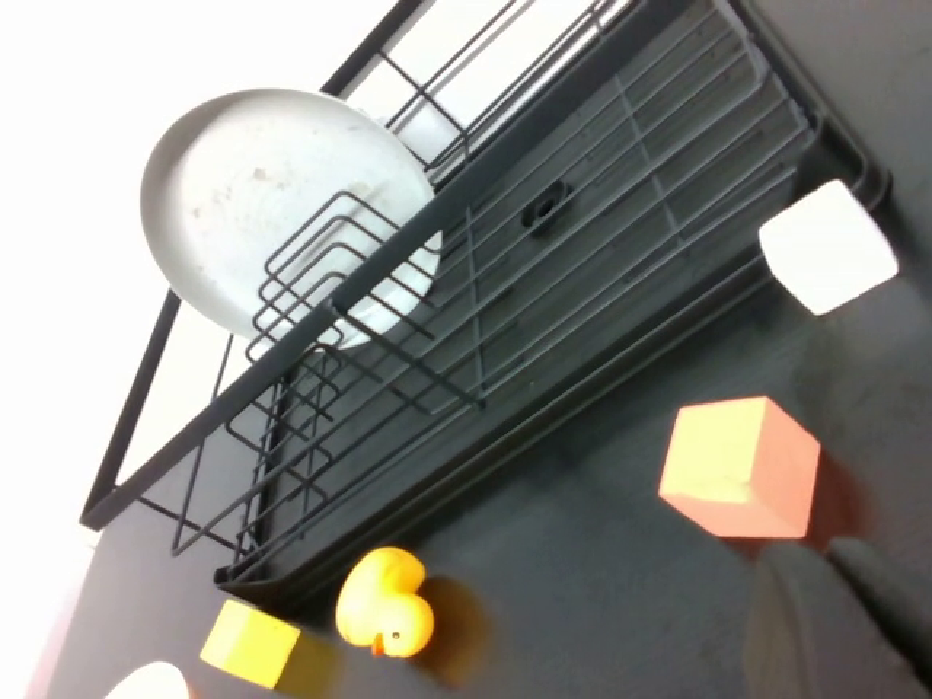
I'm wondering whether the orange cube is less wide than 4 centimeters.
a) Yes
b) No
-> b
